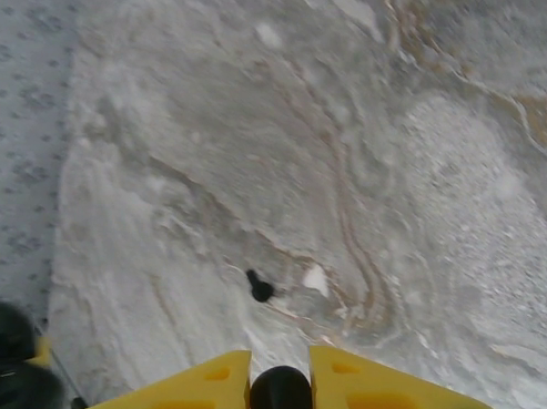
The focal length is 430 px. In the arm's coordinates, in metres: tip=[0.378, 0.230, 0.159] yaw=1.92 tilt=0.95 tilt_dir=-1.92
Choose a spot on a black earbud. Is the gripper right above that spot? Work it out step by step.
Black earbud: pixel (280, 408)
Going straight down, the gripper lands at: (280, 368)
Offset right in the image ≈ 0.003 m
Offset up in the image ≈ -0.007 m
Image right, in the arm's axes = (cos(yaw), sin(yaw)) = (cos(1.92), sin(1.92)) = (-0.342, 0.940)
Image up, in the arm's axes = (-sin(yaw), cos(yaw)) = (-0.940, -0.342)
Move = offset right × image right + offset up × image up = 0.003 × (-0.342, 0.940) + (-0.007) × (-0.940, -0.342) = (0.006, 0.005) m
Target = tip + move = (0.378, 0.230) + (0.006, 0.005) = (0.384, 0.235) m
Length of the move = √(0.006² + 0.005²) = 0.008 m
Lined up (within 0.02 m)? 0.008 < 0.02, so yes
